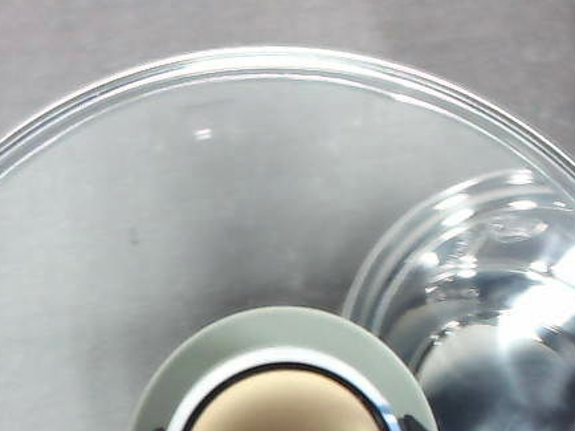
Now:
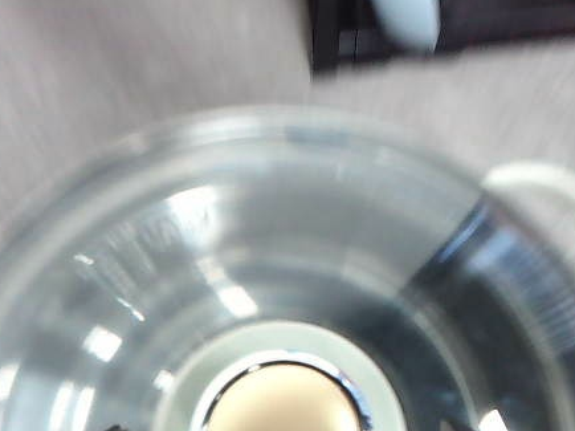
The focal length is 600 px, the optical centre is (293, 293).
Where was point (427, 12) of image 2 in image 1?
out of view
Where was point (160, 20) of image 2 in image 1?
[486, 90]
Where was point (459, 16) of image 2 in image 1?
out of view
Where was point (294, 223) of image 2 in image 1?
out of view
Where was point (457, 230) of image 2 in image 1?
out of view
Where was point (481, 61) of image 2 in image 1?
out of view
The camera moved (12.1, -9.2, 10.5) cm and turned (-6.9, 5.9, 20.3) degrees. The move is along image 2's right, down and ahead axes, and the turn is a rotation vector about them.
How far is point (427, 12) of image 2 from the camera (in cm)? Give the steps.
In image 1: out of view, so can't triangulate
Estimated depth ≈ 29.7 cm
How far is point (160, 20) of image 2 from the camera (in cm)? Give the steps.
In image 1: (486, 90)
Lens distortion: small
Without the rotation = (486, 90) rotated by (6.9, -5.9, -20.3) degrees = (333, -34)
Disparity in x = 333 - 160 = 173 px
Pixels from centre = 333 - 293 = 40 px
Depth = (focal length · move right - pixels from centre · move ahead) / disparity = (600 · 12.1 - 40 · 10.5) / 173 = (7260 - 420) / 173 = 6840 / 173 = 39.5 cm
